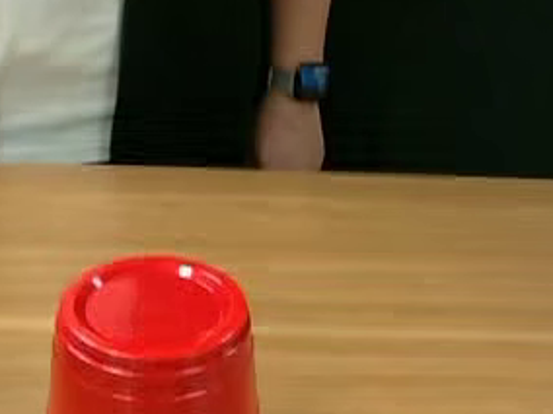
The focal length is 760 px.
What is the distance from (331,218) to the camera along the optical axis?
568mm

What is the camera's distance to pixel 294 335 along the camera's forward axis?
430 millimetres

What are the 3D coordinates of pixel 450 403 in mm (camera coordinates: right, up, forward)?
(86, -99, 389)

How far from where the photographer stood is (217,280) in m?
0.26

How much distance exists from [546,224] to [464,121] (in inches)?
13.87

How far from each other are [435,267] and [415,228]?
55 mm

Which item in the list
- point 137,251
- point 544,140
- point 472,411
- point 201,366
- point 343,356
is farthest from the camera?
point 544,140

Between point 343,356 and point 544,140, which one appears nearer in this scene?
point 343,356

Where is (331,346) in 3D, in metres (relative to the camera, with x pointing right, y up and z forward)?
(0.030, -0.077, 0.423)

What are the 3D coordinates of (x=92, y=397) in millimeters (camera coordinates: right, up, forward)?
(-55, -57, 222)

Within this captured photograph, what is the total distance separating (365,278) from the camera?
0.49m

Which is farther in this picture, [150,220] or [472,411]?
[150,220]

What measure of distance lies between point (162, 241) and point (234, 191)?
102mm

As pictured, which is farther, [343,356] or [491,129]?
[491,129]

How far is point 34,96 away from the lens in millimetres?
647

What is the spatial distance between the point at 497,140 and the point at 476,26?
5.78 inches

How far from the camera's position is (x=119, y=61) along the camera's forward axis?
651mm

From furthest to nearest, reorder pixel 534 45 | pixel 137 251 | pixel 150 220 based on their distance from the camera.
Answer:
pixel 534 45
pixel 150 220
pixel 137 251

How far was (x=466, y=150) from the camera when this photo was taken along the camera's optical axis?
0.94m

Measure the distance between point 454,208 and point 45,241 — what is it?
30.9cm

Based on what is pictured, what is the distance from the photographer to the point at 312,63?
28.41 inches

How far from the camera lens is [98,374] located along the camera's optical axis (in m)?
0.22

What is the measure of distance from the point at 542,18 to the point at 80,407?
0.79 meters
